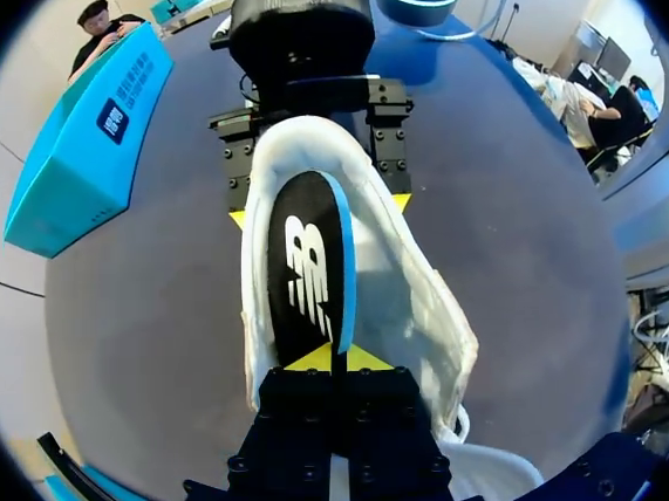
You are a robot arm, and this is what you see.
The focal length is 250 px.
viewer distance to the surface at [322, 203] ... 0.097 metres
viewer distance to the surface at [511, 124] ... 0.230 metres
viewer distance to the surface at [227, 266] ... 0.203 metres
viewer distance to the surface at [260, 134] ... 0.149 metres
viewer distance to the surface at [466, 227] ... 0.199 metres
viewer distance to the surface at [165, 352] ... 0.184 metres
